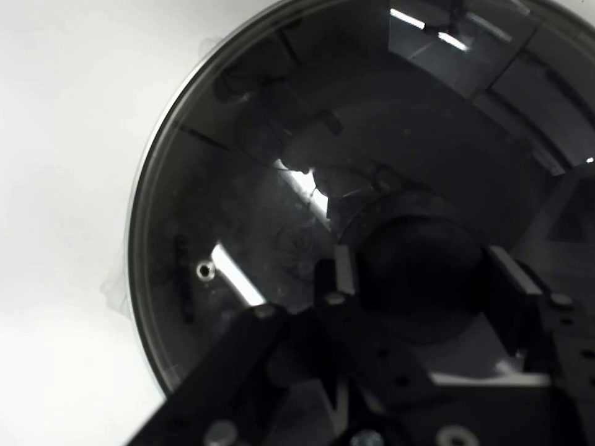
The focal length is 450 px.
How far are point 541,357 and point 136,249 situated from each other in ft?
0.560

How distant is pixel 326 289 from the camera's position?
5.43 inches

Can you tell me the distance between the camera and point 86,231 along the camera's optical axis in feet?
1.102

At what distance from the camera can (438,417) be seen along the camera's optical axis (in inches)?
2.97

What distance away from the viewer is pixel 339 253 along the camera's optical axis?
6.09 inches

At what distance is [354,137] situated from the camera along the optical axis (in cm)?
27.8

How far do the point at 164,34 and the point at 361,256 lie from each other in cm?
24.5

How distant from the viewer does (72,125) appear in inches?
13.12

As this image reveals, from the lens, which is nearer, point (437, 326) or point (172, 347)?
point (437, 326)

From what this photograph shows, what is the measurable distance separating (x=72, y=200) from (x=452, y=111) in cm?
26.6

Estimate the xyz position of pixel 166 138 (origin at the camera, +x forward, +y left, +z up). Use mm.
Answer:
(210, 58, 38)

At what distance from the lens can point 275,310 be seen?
0.118m

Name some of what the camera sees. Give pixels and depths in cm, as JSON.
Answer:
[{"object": "knob", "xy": [422, 267], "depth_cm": 14.8}, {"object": "lid", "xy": [418, 136], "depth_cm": 27.6}]

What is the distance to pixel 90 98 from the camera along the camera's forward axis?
33.0 centimetres

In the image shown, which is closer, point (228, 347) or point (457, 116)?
point (228, 347)

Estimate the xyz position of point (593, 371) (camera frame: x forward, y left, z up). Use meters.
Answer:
(0.088, -0.060, -0.030)

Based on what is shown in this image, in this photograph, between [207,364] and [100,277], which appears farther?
[100,277]

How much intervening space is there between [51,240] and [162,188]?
0.558ft
